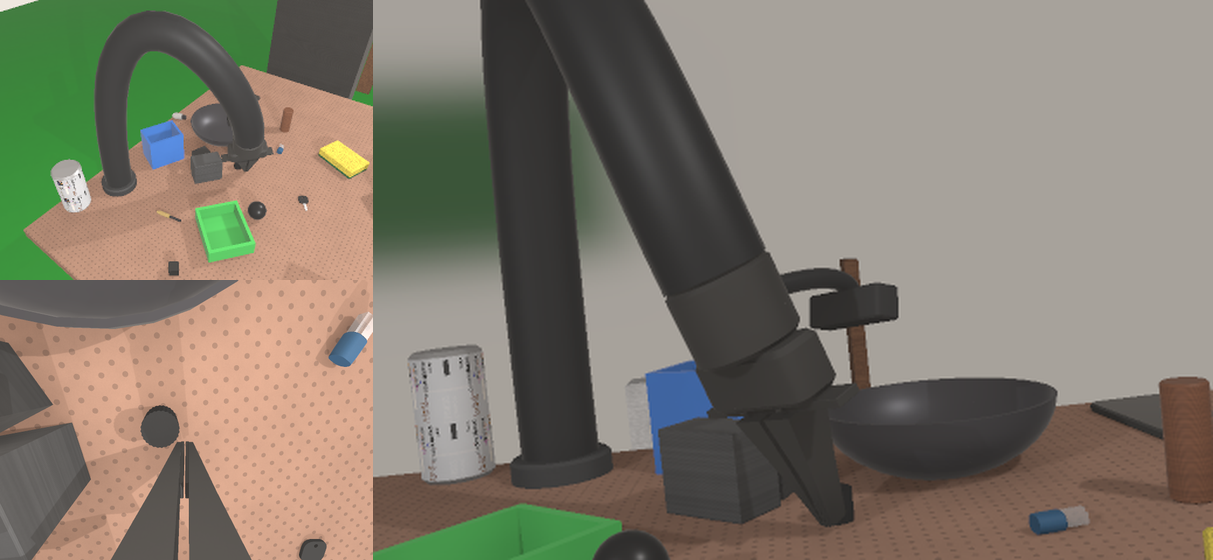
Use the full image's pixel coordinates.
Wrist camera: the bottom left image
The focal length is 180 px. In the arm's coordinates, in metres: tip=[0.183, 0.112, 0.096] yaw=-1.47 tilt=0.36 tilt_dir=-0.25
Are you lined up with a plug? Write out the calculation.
Plug: at (353, 340)
Spot straight below the gripper: (184, 444)
Offset right in the picture ≈ 0.112 m
Offset up in the picture ≈ 0.071 m
Picture right, in the arm's axes = (cos(yaw), sin(yaw)) = (cos(-1.47), sin(-1.47)) = (0.101, -0.995)
Picture up, in the arm's axes = (-sin(yaw), cos(yaw)) = (0.995, 0.101)
Move = offset right × picture right + offset up × picture up = 0.112 × (0.101, -0.995) + 0.071 × (0.995, 0.101) = (0.082, -0.104) m
Target = tip + move = (0.183, 0.112) + (0.082, -0.104) = (0.265, 0.008) m
Length of the move = √(0.082² + (-0.104)²) = 0.132 m
Lined up (within 0.02 m)? 0.132 ≥ 0.02, so no
